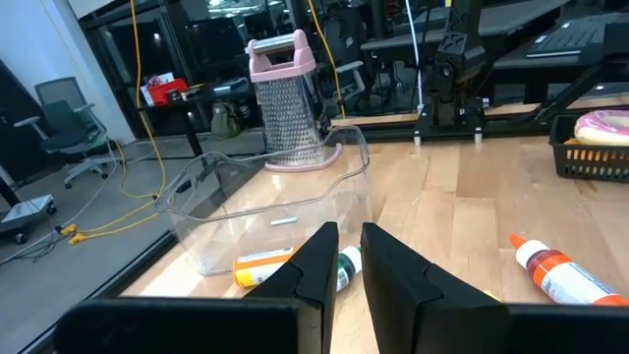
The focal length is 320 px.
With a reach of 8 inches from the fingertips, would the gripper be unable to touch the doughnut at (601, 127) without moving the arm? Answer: Yes
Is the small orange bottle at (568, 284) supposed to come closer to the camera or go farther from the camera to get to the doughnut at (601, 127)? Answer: farther
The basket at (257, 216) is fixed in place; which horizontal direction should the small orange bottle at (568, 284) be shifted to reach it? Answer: left
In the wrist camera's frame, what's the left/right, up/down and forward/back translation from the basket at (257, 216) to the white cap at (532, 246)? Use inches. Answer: 10.4 right, 0.8 down and 2.2 back
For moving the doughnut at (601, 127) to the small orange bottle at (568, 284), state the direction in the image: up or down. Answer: down
